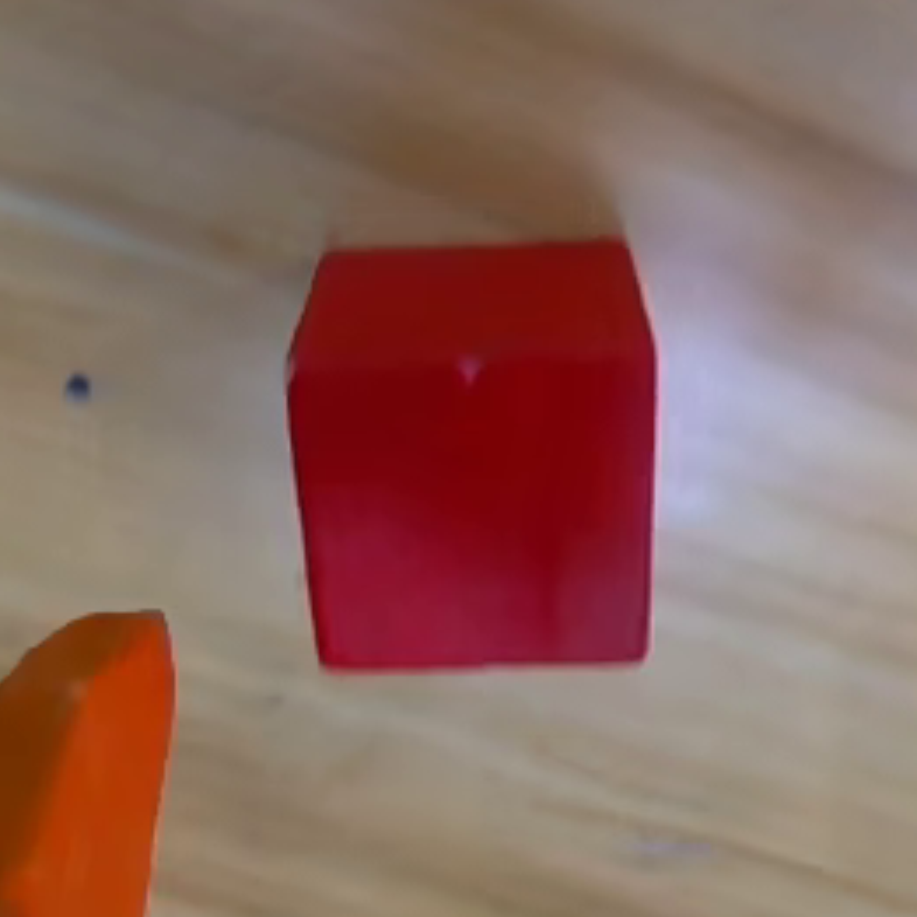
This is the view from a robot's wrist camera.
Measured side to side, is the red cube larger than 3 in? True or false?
false
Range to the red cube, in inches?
5.9 in
